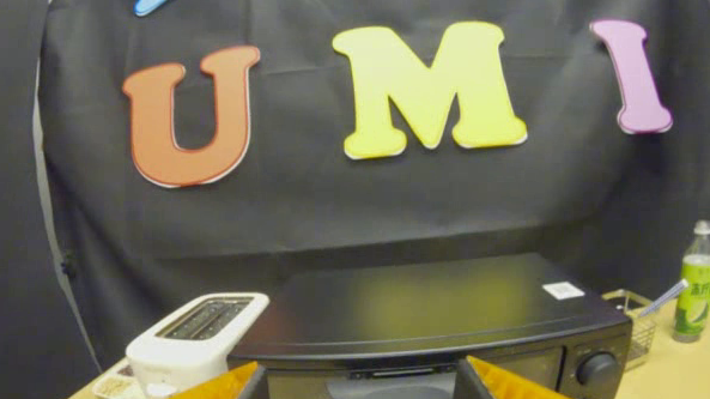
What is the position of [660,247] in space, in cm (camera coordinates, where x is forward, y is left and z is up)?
(63.4, -66.2, -11.0)

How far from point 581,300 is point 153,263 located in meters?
0.73

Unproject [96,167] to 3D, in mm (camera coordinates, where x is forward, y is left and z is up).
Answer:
(690, 556, 86)

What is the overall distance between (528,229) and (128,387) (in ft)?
2.36

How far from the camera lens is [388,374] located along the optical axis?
9.54 inches

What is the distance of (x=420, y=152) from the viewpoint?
0.68 metres

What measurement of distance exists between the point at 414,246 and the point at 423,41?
452mm

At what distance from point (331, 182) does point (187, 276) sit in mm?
348

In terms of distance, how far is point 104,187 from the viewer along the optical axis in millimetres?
694

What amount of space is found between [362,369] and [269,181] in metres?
0.50

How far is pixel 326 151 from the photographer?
2.245ft

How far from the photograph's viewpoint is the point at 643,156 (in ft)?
2.07

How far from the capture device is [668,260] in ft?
2.07

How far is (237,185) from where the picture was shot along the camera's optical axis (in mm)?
687

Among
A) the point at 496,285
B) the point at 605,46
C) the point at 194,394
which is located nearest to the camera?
the point at 194,394

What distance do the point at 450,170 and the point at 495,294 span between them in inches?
14.45

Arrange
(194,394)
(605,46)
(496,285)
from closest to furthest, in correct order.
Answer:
(194,394) < (496,285) < (605,46)

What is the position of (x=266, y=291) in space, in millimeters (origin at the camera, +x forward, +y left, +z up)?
(676, 163, -192)

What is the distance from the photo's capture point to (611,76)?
63.2cm

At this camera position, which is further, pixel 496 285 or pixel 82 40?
pixel 82 40

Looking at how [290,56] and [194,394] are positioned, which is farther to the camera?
[290,56]

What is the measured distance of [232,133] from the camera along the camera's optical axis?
0.69 m

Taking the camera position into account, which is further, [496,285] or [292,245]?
[292,245]
